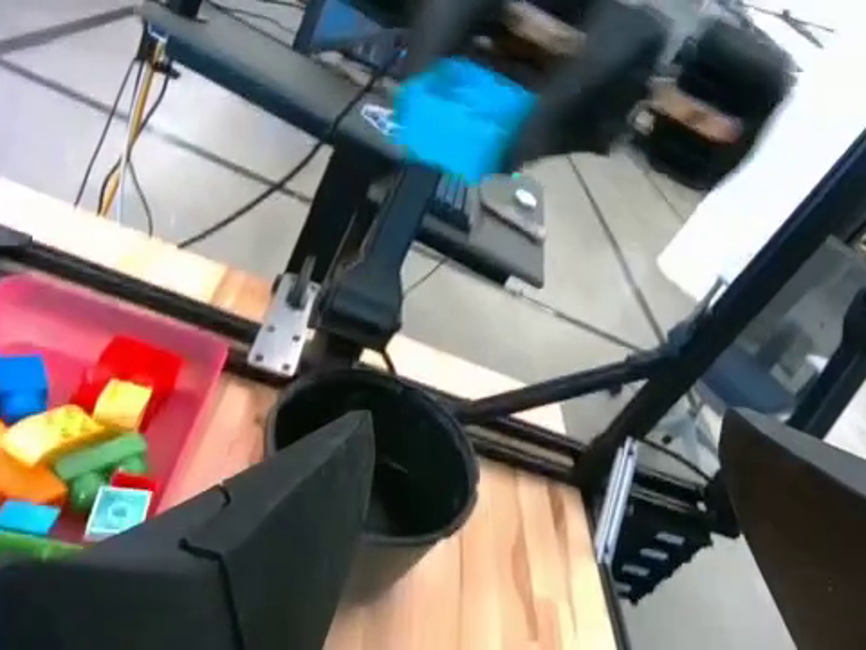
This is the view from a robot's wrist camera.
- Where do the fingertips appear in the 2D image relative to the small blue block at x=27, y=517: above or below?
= above
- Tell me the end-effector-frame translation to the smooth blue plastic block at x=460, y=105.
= left: 2.2 cm, up: 5.9 cm and forward: 8.7 cm
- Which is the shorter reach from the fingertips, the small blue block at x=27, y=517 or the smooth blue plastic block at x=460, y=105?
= smooth blue plastic block
